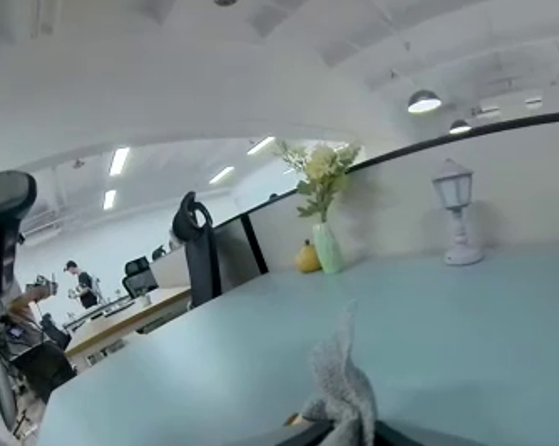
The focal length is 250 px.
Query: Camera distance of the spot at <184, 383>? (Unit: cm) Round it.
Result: 30
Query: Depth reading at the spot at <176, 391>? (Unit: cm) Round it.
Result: 29
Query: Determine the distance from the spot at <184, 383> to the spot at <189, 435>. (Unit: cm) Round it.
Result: 12
